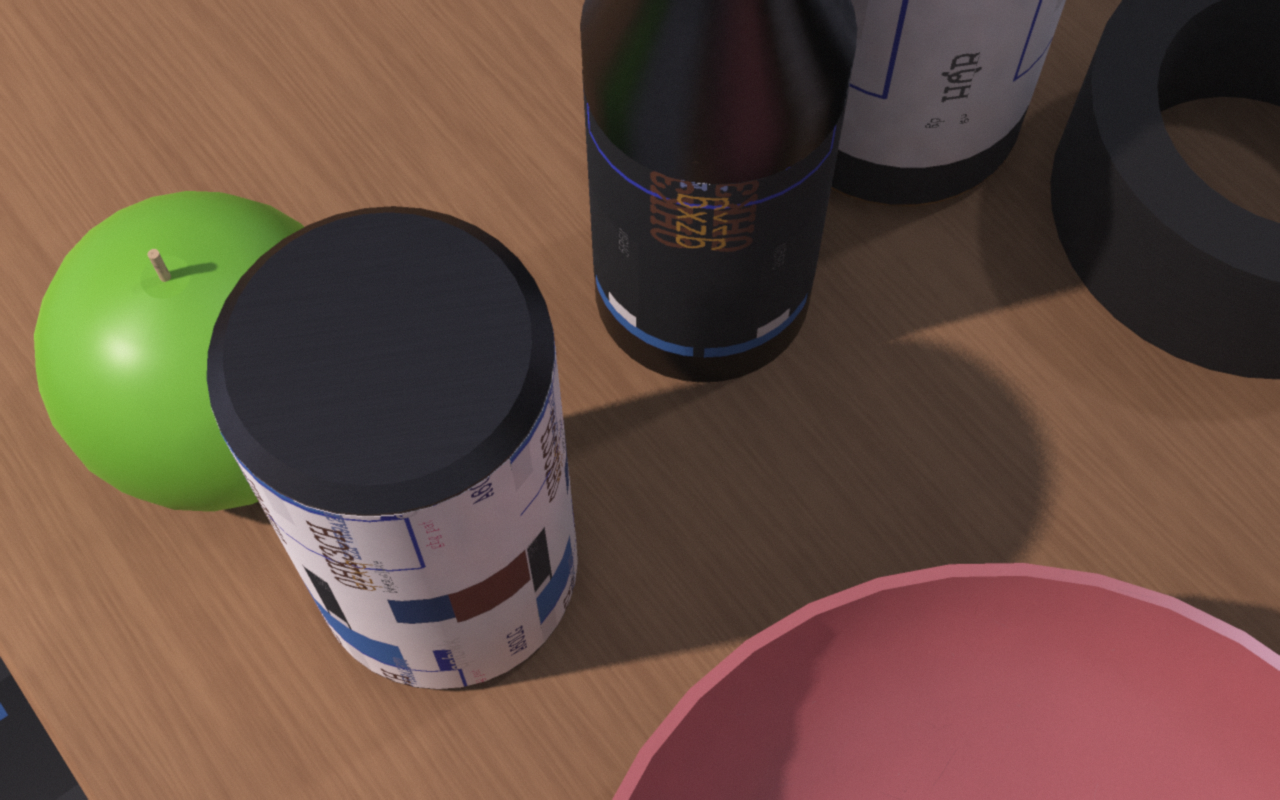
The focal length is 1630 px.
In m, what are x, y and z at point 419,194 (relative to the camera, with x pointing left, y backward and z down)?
(0.063, -0.466, -0.059)

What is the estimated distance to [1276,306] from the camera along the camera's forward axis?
40.7 centimetres

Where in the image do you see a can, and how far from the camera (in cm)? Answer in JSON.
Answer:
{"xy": [405, 438], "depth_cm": 29.8}

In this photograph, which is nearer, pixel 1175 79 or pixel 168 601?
pixel 168 601

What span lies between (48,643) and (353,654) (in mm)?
79

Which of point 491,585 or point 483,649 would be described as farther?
point 483,649

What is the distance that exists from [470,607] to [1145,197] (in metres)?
0.20

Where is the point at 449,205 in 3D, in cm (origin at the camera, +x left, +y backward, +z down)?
(5.4, -46.4, -5.5)

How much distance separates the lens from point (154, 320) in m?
0.37

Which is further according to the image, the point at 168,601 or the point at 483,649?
the point at 168,601

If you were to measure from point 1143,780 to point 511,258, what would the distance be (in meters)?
0.19

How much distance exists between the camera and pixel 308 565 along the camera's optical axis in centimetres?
33.9

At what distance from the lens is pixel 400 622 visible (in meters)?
0.35

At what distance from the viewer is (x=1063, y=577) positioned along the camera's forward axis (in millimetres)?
363

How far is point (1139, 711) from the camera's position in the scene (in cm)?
37.7

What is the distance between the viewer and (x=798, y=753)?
37.7 cm

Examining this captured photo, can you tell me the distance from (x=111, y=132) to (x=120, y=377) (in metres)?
0.14

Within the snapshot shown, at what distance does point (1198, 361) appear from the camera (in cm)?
43.9
